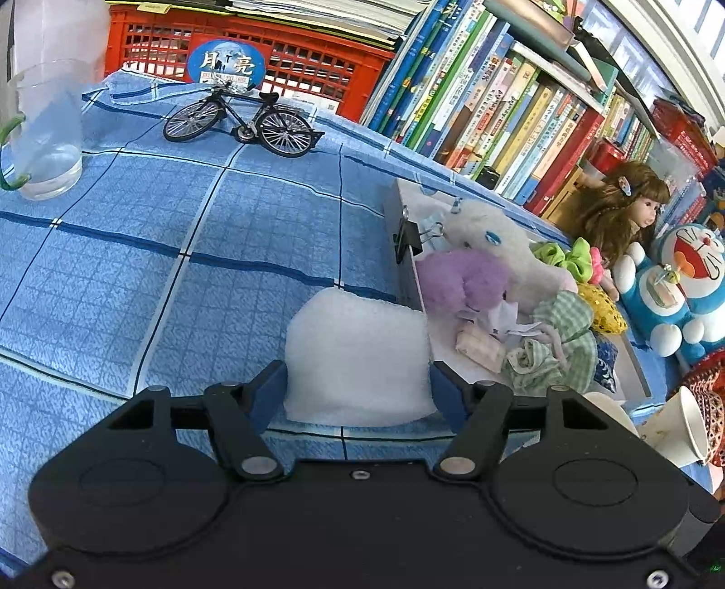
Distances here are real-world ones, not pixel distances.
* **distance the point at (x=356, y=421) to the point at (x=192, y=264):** 14.5 cm
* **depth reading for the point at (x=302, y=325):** 13.9 cm
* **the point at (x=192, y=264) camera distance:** 20.0 cm
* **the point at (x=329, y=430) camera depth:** 16.5 cm
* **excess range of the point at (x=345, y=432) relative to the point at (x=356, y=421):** 3.8 cm
